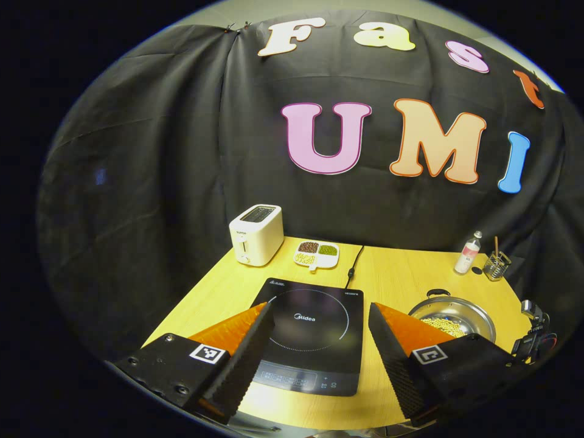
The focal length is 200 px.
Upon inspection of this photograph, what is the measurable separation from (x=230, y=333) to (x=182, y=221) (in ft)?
2.58

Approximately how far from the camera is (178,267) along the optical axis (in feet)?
2.40

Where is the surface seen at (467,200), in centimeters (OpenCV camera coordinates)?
(66.9, -9.0, 52.0)

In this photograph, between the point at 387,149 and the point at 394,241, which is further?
the point at 394,241

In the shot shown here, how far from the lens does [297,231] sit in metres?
0.79

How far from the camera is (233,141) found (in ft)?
2.31

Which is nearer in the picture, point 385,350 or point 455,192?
point 385,350

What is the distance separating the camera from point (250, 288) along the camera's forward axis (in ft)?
1.77

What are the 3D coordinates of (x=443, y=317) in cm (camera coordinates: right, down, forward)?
(36.3, 28.2, 31.2)

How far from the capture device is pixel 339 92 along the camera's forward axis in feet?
1.71

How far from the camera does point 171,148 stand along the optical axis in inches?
24.61

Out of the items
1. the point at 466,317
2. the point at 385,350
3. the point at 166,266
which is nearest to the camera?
the point at 385,350

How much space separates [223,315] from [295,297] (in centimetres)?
20.5

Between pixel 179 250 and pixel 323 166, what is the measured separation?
709 millimetres

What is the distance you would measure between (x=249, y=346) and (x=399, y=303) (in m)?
0.52

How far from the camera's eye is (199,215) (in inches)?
30.97

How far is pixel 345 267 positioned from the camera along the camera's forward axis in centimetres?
61.5
